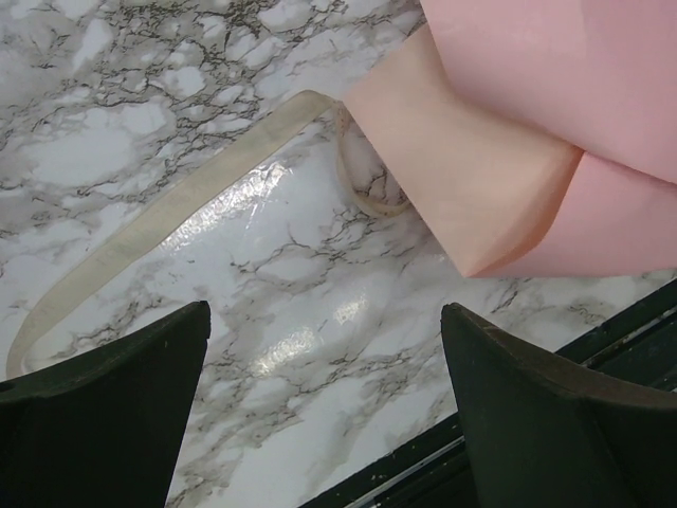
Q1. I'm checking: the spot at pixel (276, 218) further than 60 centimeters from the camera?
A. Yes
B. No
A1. B

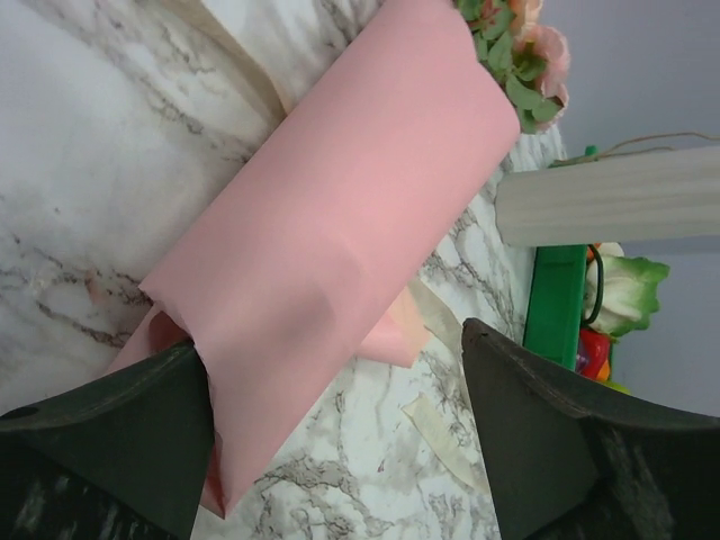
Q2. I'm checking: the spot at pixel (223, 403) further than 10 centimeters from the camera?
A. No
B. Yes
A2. B

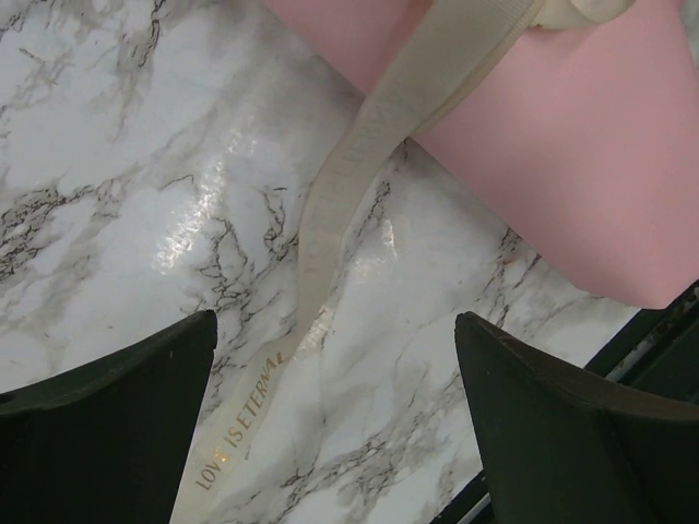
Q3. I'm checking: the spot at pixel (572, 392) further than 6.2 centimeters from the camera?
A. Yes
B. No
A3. A

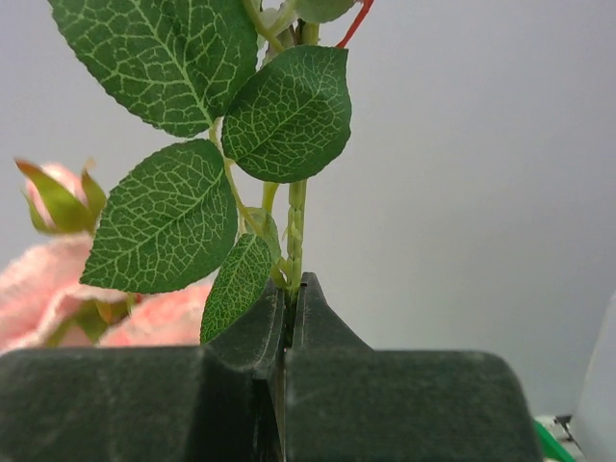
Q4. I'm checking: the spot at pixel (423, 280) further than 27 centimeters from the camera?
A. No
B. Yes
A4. B

